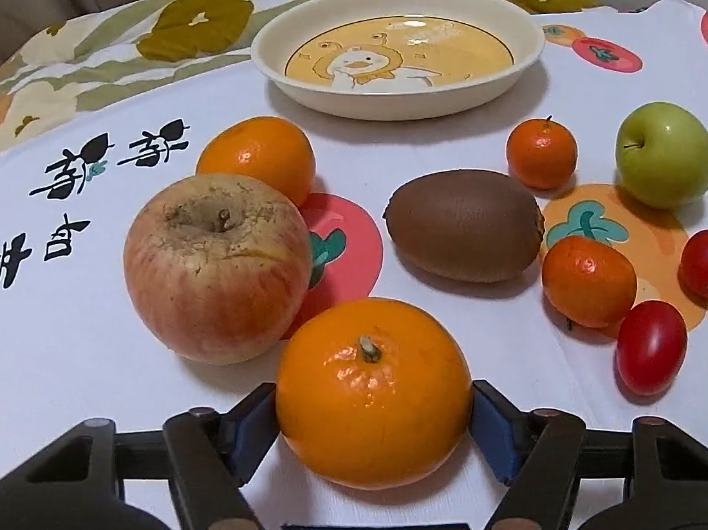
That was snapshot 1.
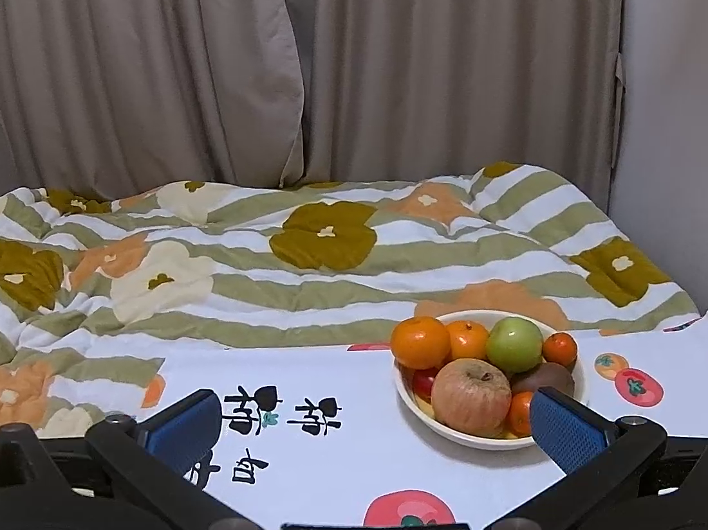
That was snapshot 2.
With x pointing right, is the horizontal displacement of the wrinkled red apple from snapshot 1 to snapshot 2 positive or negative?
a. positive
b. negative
a. positive
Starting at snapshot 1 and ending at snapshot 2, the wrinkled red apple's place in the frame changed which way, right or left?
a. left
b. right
b. right
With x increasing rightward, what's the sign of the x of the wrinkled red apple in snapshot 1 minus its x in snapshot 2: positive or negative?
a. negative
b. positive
a. negative
